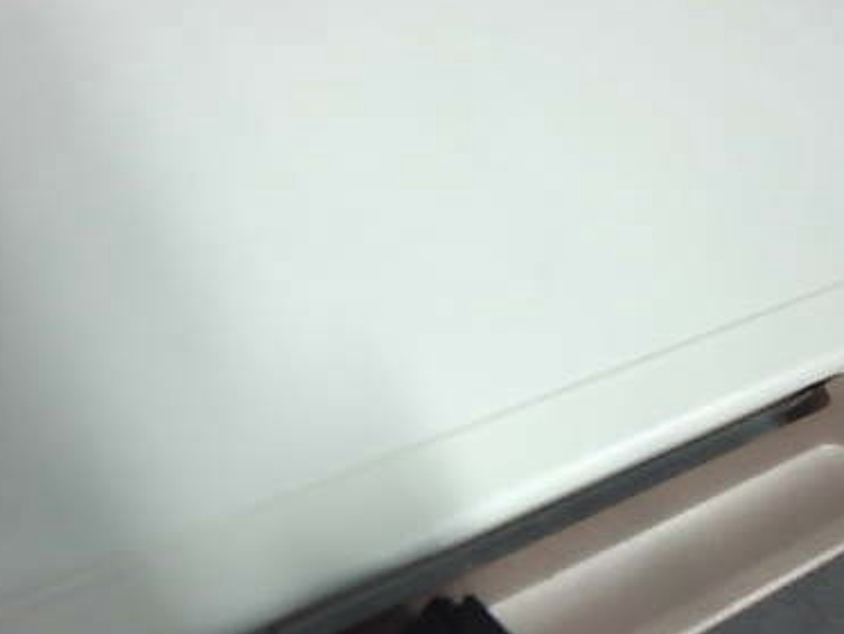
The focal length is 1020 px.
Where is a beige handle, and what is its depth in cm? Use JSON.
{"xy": [633, 580], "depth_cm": 14.8}
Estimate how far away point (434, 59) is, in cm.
16.3
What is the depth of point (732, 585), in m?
0.153
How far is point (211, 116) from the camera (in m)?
0.146
